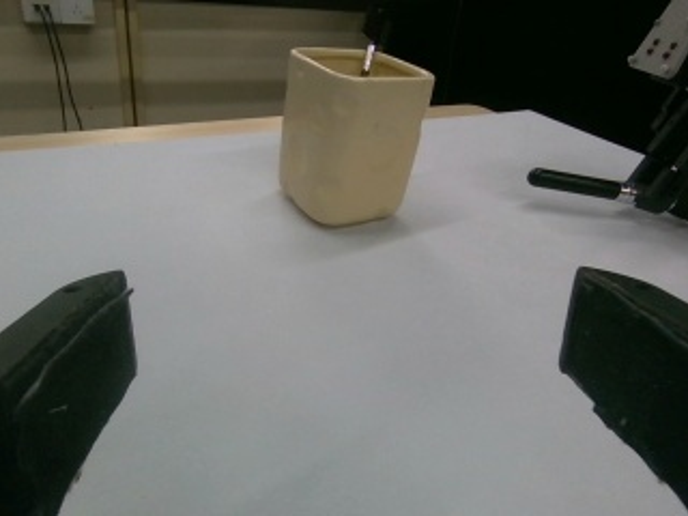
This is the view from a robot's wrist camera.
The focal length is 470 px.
Question: Would you mind estimating how wide the cup is, in inches?
Answer: Approximately 3.8 inches.

Question: which is deeper the cup or the held brush
Answer: The held brush.

Question: How far is the held brush @ (579,181) from the cup @ (355,134), in inches?
Answer: Approximately 9.0 inches.

